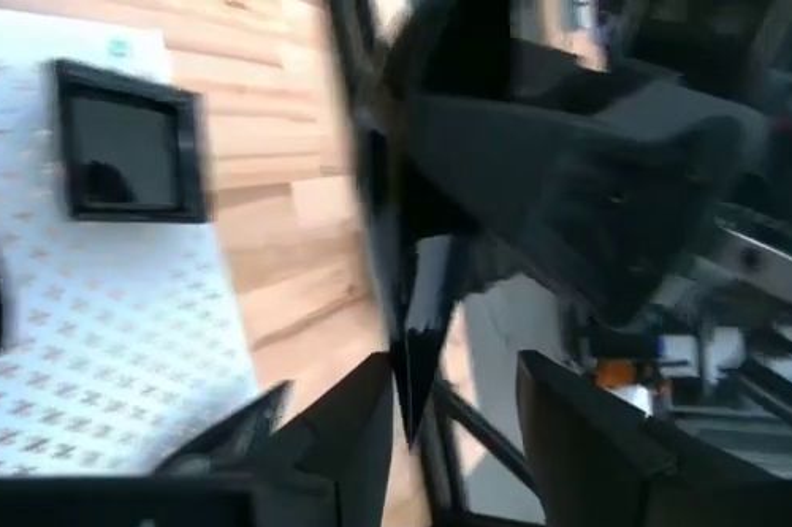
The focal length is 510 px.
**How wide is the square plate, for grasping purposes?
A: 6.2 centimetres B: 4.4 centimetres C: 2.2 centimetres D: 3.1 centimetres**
A

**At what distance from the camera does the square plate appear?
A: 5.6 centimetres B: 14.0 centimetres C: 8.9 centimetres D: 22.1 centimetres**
D

